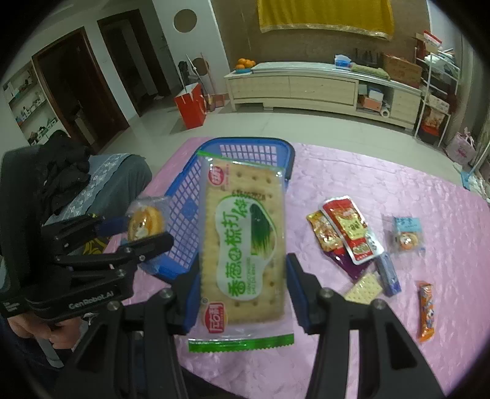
Prompt: Do you think the rectangular cracker pack at column 245, row 308 or the yellow-orange packet at column 329, row 240 is closer to the camera?
Response: the rectangular cracker pack

Prompt: Jaw opening for the rectangular cracker pack at column 245, row 308 (cm)? A rough figure will do.
Response: 5 cm

